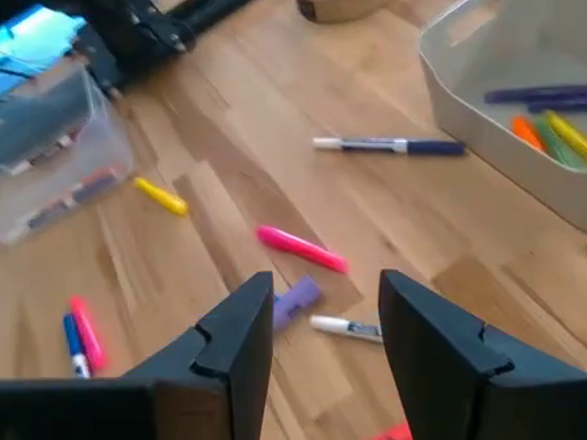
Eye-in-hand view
How far is the spot at (229,168) beyond the spot at (583,139) as seen from the camera? A rough figure will do.
Subtracting the depth of the spot at (583,139) from that of the spot at (229,168) gives 12 cm.

How far is the spot at (89,279) beyond the spot at (470,417) as seen from the camera? A rough figure will do.
Subtracting the depth of the spot at (470,417) from that of the spot at (89,279) gives 35 cm.

How far is the spot at (413,89) beyond the spot at (335,326) as seen from the camera? A rough figure will do.
Subtracting the depth of the spot at (335,326) from that of the spot at (413,89) gives 10 cm.

Tell me the distance between the camera and the spot at (206,308). A rough figure will do.
The camera's distance to the spot at (206,308) comes out to 36 cm.

What is the Euclidean distance between the spot at (335,326) and the spot at (206,308)? A rough figure will do.
In the real scene, the spot at (335,326) and the spot at (206,308) are separated by 11 cm, point to point.

